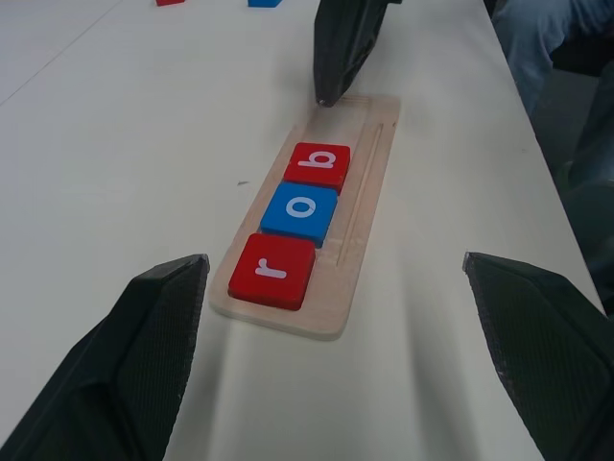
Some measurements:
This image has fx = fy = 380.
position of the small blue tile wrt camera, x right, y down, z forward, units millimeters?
(-3, -9, 176)
